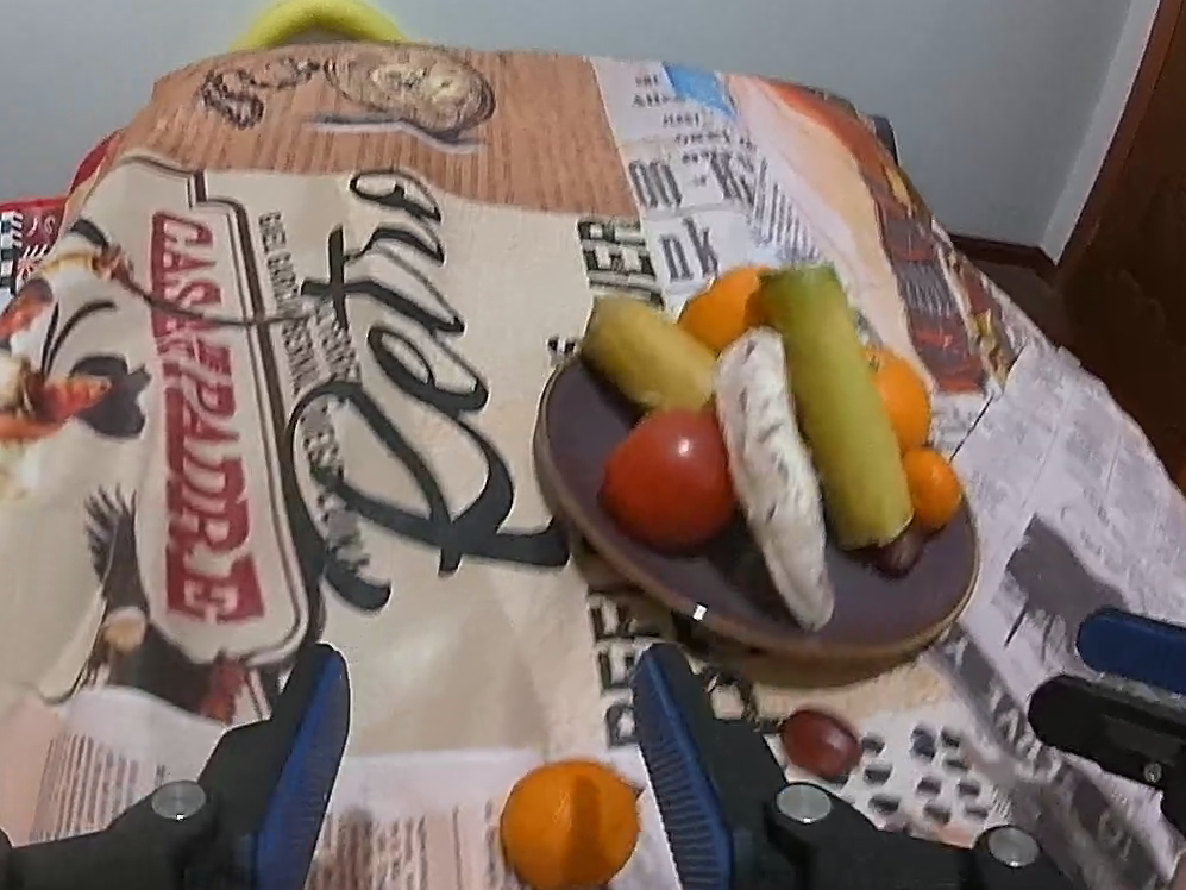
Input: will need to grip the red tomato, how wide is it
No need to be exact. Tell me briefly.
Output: I'd estimate 45 millimetres.
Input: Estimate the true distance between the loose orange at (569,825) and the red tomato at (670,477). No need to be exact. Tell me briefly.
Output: My estimate is 118 millimetres.
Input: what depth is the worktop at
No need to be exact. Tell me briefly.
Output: 276 millimetres, roughly.
